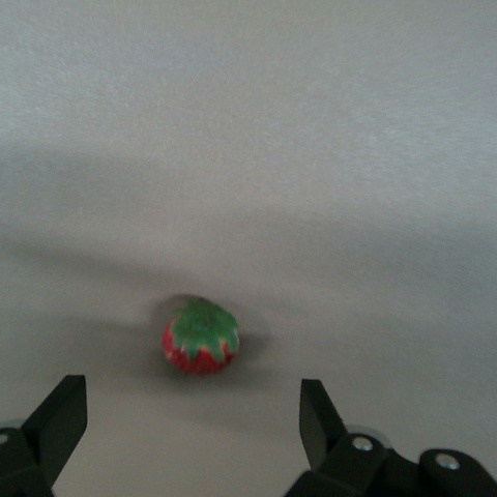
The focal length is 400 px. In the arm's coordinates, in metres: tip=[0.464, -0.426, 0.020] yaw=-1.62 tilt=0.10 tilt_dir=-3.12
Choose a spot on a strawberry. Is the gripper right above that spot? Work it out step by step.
Strawberry: pixel (200, 337)
Spot straight below the gripper: (196, 376)
Offset right in the image ~ 0.003 m
Offset up in the image ~ 0.026 m
Image right, in the arm's axes = (cos(yaw), sin(yaw)) = (cos(-1.62), sin(-1.62)) = (-0.049, -0.999)
Image up, in the arm's axes = (-sin(yaw), cos(yaw)) = (0.999, -0.049)
Move = offset right * image right + offset up * image up = 0.003 * (-0.049, -0.999) + 0.026 * (0.999, -0.049) = (0.026, -0.004) m
Goal = tip + move = (0.464, -0.426) + (0.026, -0.004) = (0.490, -0.430) m
Length of the move = sqrt(0.026**2 + (-0.004)**2) = 0.026 m
Lined up (within 0.02 m)? 0.026 >= 0.02, so no
